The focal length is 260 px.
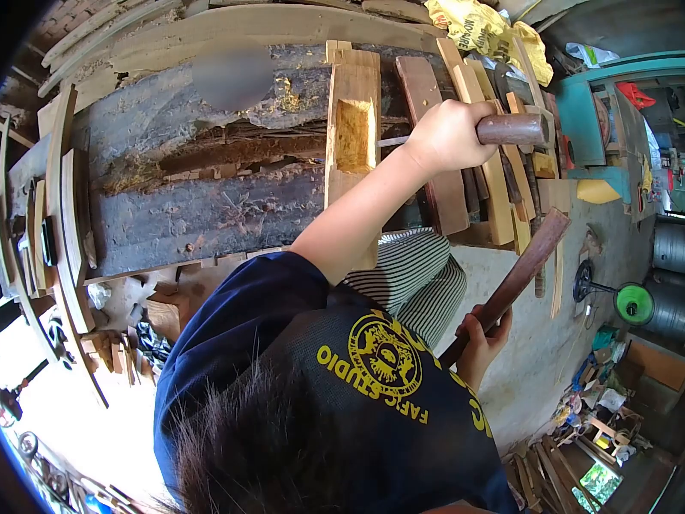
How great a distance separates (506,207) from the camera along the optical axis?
0.471 meters

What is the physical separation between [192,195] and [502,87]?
2.367ft

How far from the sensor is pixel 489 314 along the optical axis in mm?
344

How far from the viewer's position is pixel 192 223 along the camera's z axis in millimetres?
406

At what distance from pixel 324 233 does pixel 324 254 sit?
2.4 cm

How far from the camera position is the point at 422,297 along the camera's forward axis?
0.617 m

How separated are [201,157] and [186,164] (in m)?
0.042

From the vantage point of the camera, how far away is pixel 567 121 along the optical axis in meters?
1.009

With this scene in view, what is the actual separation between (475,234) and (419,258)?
0.332 m

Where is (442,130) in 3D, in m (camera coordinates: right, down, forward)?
(0.104, -0.136, 0.244)

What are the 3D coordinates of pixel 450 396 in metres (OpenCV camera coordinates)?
(0.109, 0.146, 0.231)

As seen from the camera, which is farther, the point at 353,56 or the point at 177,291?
the point at 177,291

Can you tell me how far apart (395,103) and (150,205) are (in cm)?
50.1

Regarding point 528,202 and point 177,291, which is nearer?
point 528,202

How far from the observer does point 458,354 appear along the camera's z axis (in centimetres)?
38.8

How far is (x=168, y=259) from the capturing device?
407mm

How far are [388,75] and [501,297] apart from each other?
1.476ft

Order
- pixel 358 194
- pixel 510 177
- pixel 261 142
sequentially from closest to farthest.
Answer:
pixel 358 194 < pixel 510 177 < pixel 261 142

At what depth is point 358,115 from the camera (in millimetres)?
405

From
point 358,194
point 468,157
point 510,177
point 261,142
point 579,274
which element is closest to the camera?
point 468,157

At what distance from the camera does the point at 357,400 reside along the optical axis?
17.5 centimetres

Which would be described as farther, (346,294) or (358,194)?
(346,294)

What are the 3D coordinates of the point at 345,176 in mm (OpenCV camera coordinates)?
(3, -126, 398)
